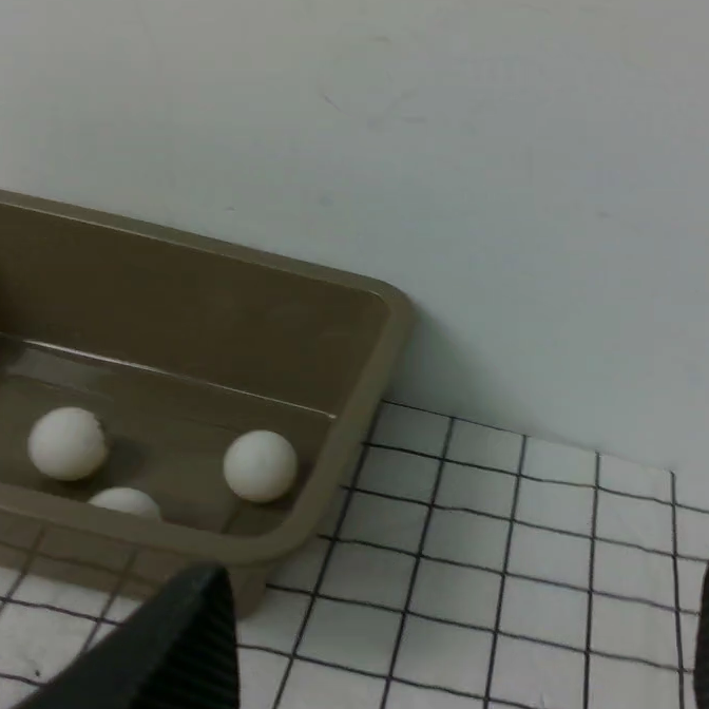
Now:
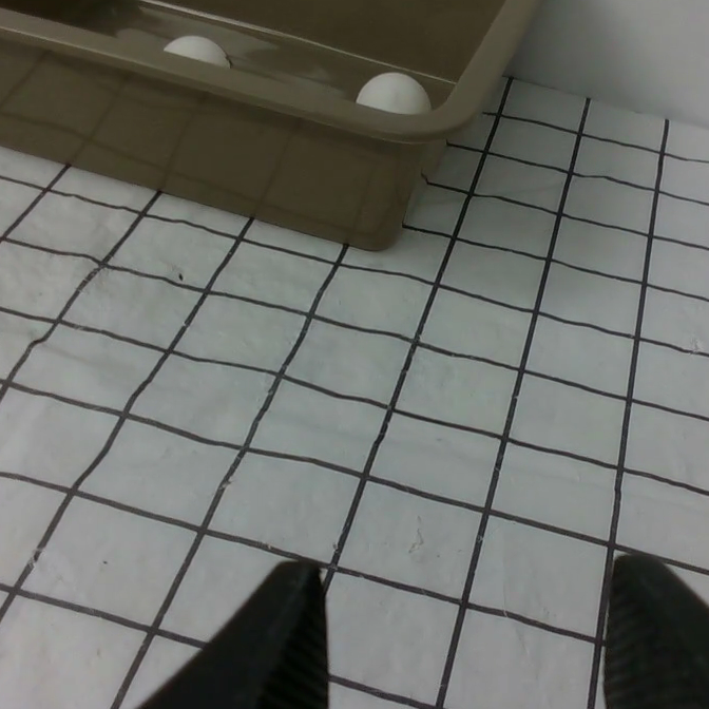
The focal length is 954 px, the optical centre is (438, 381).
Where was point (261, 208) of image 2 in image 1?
[124, 581]
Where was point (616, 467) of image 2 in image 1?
out of view
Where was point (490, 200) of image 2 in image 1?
[352, 546]
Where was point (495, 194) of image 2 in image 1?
[358, 538]
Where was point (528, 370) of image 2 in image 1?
out of view
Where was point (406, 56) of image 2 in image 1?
[285, 388]
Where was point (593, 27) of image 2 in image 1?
[447, 362]
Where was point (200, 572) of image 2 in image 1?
out of view
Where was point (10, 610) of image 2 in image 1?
out of view
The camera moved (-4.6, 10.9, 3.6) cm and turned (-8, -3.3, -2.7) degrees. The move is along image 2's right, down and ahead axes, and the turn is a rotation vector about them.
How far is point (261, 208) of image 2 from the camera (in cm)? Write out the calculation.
In image 1: (124, 581)
Lens distortion: small
Corrected for the turn = (124, 581) rotated by (8, 3.3, 2.7) degrees = (183, 430)
Disparity in y = 430 - 208 = 222 px
Pixels from centre = 430 - 381 = 49 px
Depth = (focal length · move down - pixels from centre · move ahead) / disparity = (954 · 10.9 - 49 · 3.6) / 222 = (10398.6 - 176.4) / 222 = 10222.2 / 222 = 46.0 cm
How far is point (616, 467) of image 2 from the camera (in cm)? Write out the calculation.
In image 1: out of view, so can't triangulate
Estimated depth ≈ 38.1 cm
